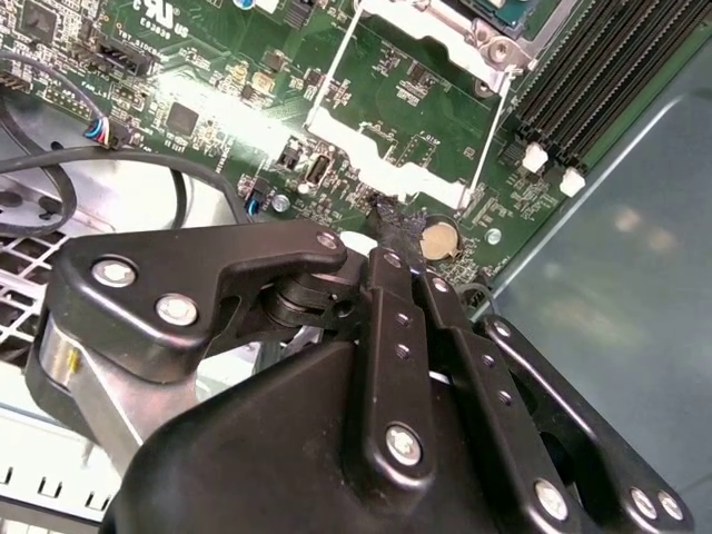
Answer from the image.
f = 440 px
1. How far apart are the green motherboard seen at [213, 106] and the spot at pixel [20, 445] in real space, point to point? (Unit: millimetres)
149 millimeters
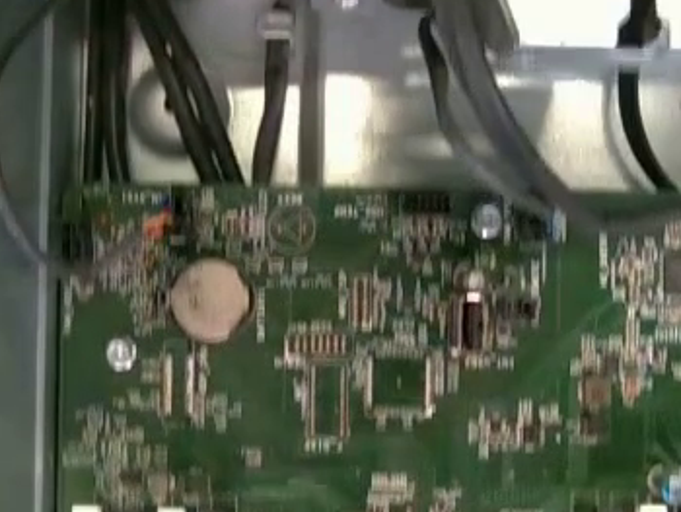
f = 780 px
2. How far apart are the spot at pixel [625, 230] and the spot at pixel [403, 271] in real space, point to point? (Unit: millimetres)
56 millimeters
